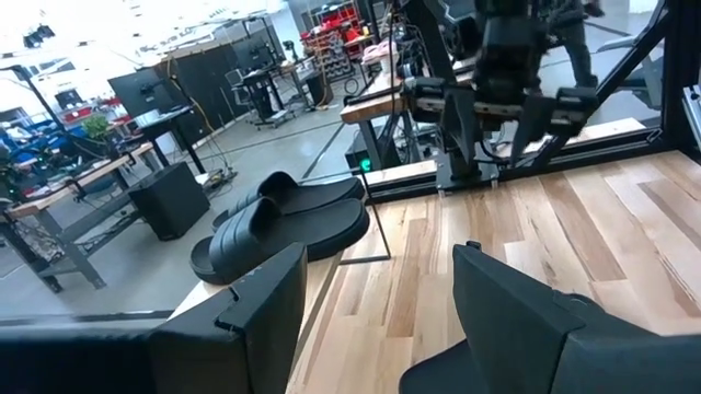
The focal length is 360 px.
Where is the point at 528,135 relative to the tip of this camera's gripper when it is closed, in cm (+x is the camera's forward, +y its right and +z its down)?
(24.5, 16.6, -8.4)

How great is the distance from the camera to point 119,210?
3.678m

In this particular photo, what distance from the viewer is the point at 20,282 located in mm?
3753

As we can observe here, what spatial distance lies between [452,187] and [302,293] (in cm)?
71.4

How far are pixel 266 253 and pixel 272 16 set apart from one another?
18.888 ft

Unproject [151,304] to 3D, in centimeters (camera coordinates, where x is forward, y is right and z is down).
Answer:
(254.4, -145.4, 75.7)

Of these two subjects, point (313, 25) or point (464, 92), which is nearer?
point (464, 92)

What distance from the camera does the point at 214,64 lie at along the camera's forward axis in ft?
16.297

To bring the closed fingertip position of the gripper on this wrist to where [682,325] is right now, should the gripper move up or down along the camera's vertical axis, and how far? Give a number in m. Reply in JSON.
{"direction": "down", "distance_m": 0.116}

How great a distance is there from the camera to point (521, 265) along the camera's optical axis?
20.89 inches

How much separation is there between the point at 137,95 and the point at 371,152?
3301mm

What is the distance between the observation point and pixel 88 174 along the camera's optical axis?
313.9 cm

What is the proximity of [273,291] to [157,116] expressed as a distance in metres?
4.750

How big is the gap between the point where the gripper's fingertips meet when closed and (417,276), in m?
0.500

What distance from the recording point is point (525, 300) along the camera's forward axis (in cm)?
6.9

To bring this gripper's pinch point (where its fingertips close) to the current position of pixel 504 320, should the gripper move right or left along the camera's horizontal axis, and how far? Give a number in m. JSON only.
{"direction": "right", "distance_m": 0.022}

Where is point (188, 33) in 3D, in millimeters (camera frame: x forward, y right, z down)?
(4662, -2173, -2212)

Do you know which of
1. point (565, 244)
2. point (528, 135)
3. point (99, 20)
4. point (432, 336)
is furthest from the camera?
point (99, 20)

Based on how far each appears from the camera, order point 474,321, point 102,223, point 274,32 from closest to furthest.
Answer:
point 474,321 → point 102,223 → point 274,32

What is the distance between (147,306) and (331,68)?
4397 mm

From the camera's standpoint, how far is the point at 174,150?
436.5 centimetres

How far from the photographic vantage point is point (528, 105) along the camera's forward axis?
0.355 metres

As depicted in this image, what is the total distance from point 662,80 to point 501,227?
1.253 ft

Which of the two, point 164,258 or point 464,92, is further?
point 164,258

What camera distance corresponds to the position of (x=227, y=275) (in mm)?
444

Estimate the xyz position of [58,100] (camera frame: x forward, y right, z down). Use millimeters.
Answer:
(3696, -3102, -1055)
